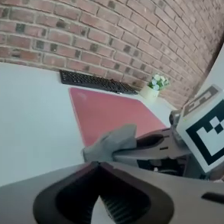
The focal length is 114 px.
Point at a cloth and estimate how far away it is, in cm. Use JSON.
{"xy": [112, 142], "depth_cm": 18.7}
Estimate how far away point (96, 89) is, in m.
0.535
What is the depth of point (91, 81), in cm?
54.1
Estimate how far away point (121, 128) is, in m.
0.199
